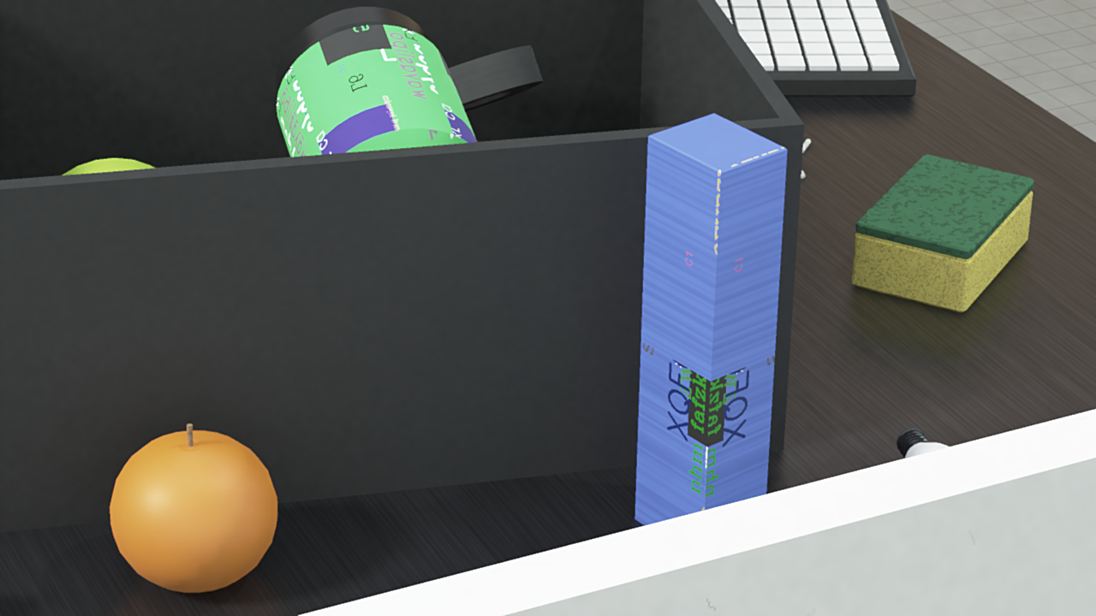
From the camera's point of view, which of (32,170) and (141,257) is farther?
(32,170)

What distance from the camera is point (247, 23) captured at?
1.429 m

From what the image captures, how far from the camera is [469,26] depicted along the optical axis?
1.457 meters

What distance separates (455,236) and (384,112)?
6.3cm

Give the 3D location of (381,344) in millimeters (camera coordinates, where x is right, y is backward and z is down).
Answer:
(-75, -1245, 16)

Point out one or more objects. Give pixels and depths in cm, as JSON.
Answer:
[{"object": "box", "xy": [708, 316], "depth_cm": 117.7}]

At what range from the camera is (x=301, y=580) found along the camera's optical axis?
1218mm

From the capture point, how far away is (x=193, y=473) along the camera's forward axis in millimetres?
1175

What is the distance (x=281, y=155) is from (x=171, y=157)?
58 millimetres

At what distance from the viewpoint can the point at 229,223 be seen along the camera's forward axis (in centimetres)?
120.0

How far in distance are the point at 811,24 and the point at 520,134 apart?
0.315 m

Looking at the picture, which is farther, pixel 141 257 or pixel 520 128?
pixel 520 128

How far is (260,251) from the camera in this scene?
3.970 feet

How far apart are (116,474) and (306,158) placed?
0.172m

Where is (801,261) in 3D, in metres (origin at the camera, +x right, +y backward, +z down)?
(0.136, -1.492, -0.025)

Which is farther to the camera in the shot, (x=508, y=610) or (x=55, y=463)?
(x=55, y=463)

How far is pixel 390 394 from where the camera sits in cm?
125.8

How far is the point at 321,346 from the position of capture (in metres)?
1.239
